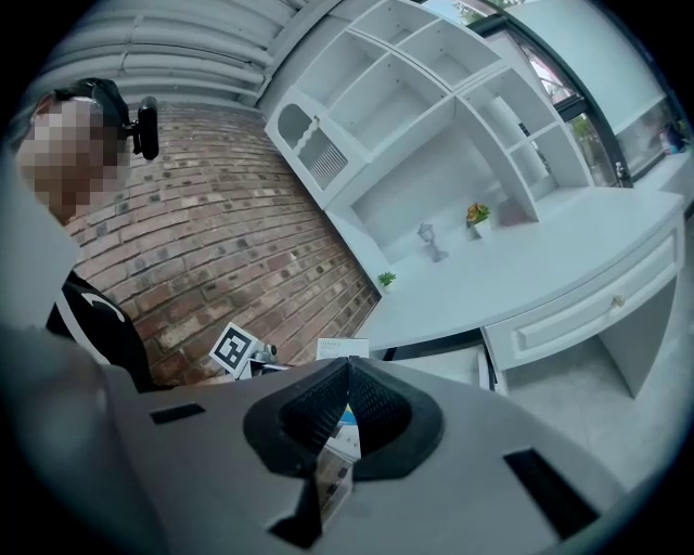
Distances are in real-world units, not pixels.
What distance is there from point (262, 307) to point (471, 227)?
91.6 cm

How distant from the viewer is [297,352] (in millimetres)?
514

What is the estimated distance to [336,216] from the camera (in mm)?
773

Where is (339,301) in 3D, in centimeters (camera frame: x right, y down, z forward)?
(-4.0, 11.4, 75.0)

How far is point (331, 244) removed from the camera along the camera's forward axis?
2.877 ft

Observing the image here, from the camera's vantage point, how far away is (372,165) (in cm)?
58.1

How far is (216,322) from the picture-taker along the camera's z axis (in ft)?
1.250

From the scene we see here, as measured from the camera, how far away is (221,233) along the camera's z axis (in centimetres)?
48.3

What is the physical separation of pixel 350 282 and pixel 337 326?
26.5cm

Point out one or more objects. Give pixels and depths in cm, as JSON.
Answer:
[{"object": "box", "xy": [341, 348], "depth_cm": 25.4}]

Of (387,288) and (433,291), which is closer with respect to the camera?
(433,291)

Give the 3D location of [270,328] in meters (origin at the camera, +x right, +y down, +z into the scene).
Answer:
(-0.252, 0.167, 0.487)

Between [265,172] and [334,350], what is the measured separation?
945 millimetres

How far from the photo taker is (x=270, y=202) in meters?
0.695

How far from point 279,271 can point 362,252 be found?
0.402m

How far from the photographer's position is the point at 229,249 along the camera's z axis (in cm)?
48.6

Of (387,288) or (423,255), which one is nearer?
(387,288)

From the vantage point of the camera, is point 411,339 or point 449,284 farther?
point 449,284
